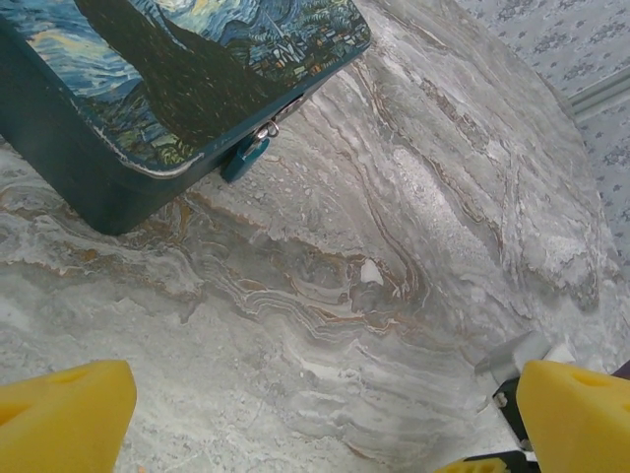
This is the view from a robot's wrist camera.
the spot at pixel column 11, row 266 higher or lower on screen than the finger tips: higher
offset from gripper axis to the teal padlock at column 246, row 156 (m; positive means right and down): [-0.042, -0.022]
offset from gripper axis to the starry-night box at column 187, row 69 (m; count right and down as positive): [-0.050, -0.066]
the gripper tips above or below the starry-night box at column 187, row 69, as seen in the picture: below
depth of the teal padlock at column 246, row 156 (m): 0.204
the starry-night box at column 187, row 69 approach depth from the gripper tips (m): 0.083
